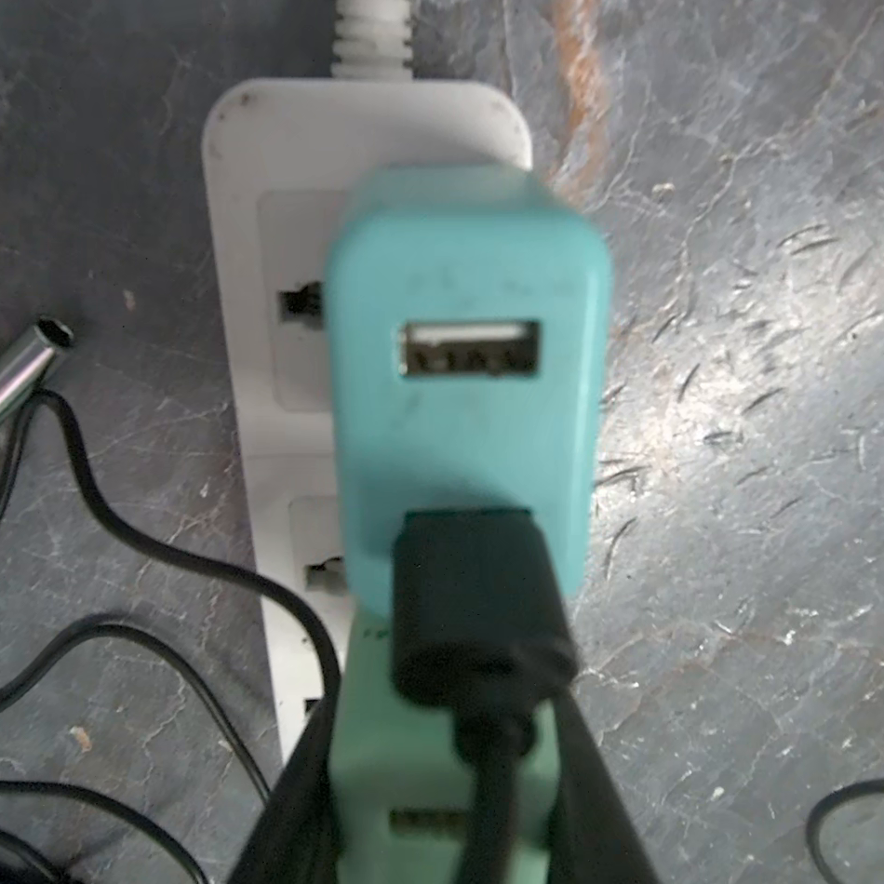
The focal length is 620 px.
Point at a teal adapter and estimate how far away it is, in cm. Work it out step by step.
Position in the image: (468, 274)
Edge pixels: (333, 394), (600, 386)
Apparent size = sqrt((600 - 333)**2 + (394 - 386)**2) = 267 px
Actual size ~ 2.9 cm
Distance from the camera = focal length * actual size / apparent size = 620 * 2.9 / 267 = 6.7 cm
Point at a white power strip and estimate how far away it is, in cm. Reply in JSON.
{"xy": [295, 134], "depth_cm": 9.4}
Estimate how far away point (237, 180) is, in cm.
9.6
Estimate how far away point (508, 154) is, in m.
0.096
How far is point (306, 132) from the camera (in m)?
0.094
